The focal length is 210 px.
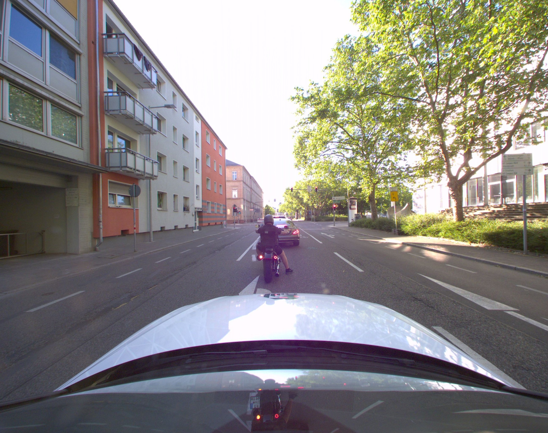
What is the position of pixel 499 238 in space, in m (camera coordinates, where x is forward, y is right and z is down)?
(8.35, 9.04, 0.94)

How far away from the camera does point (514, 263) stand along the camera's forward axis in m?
6.21

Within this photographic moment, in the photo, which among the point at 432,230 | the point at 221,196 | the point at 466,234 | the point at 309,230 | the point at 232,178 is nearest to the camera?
the point at 466,234

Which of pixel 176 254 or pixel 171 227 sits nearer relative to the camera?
pixel 176 254

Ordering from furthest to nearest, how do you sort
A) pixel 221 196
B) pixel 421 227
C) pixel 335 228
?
pixel 221 196, pixel 335 228, pixel 421 227

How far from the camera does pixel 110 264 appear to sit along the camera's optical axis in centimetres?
757

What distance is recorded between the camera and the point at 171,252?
31.8 feet

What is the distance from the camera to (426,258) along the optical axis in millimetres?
7362

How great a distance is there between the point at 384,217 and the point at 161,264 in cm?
1745

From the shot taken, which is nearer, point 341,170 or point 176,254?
point 176,254

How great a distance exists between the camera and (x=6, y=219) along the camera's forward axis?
29.8 feet

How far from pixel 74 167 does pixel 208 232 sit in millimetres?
13151

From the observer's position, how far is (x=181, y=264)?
7.09 m

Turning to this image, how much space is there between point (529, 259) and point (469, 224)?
4220mm

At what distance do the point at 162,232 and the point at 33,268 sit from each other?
843 centimetres

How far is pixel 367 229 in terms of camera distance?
2014 cm

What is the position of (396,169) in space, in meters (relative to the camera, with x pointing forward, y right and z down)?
(20.96, 12.16, -4.57)

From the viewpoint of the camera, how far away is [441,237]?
11.3 meters

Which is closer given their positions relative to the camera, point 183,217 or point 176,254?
point 176,254

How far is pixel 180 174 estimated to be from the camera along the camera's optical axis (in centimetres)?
1752

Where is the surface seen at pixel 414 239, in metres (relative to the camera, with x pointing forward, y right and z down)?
(11.92, 7.91, 1.38)

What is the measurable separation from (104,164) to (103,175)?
536 mm

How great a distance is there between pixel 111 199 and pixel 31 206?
9.10 ft
